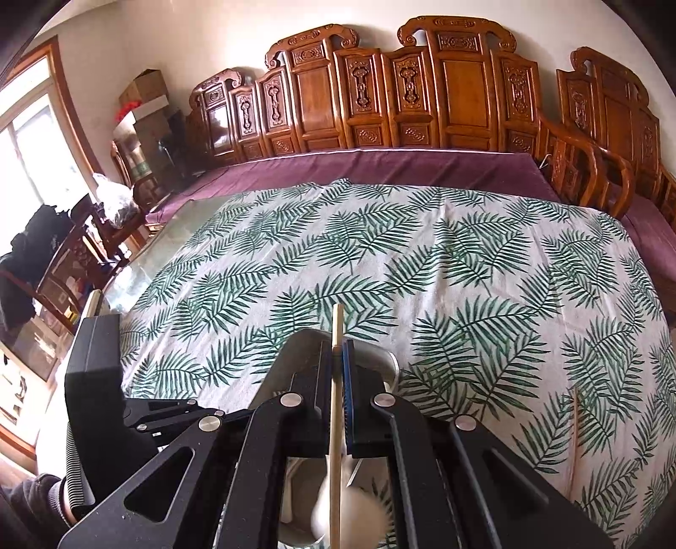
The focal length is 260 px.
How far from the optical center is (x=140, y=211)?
4.348 ft

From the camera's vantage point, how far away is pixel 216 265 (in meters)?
0.49

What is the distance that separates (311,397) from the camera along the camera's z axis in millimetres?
82

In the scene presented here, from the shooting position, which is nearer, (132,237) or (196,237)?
(196,237)

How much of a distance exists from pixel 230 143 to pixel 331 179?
0.95 meters

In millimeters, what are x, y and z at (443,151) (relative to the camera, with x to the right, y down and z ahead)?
(438, -549, 903)

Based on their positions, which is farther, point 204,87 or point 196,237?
point 204,87

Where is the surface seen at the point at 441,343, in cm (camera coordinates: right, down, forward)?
(12.3, 6.9, 28.2)

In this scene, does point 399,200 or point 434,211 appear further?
point 399,200

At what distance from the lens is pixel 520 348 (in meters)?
0.25

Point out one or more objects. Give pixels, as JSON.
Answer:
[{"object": "pale wooden chopstick", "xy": [336, 401]}]

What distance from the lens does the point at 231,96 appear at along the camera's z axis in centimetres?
116.3

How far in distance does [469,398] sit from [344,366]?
209 millimetres

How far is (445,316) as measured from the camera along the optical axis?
307mm

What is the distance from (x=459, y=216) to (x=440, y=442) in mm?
455

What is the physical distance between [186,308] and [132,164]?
1659 mm

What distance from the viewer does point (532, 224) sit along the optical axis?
38.0 cm

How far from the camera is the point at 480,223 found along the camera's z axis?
41.0 centimetres
